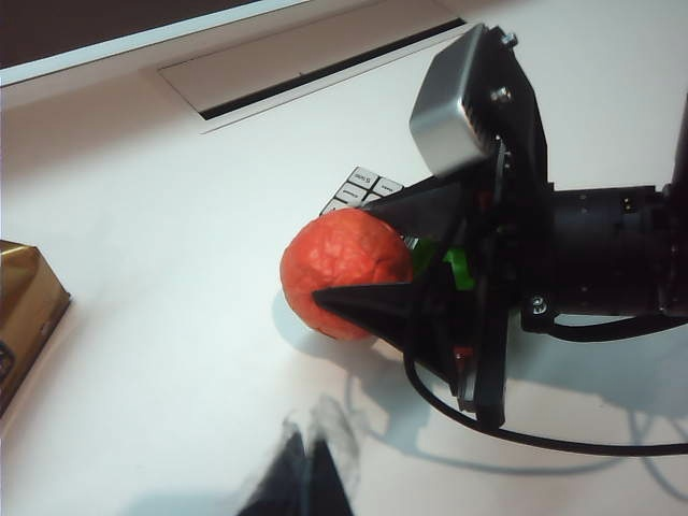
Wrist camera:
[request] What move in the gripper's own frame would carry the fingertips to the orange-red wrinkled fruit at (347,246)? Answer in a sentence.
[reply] Move the gripper 0.005 m to the right, 0.036 m down and 0.156 m forward.
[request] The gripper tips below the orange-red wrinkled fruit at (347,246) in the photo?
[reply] Yes.
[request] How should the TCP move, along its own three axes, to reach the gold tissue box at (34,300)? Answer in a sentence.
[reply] You'd move 0.174 m to the left, 0.077 m down and 0.167 m forward.
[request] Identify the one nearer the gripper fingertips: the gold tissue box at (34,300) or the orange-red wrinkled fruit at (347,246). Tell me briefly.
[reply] Closest is the orange-red wrinkled fruit.
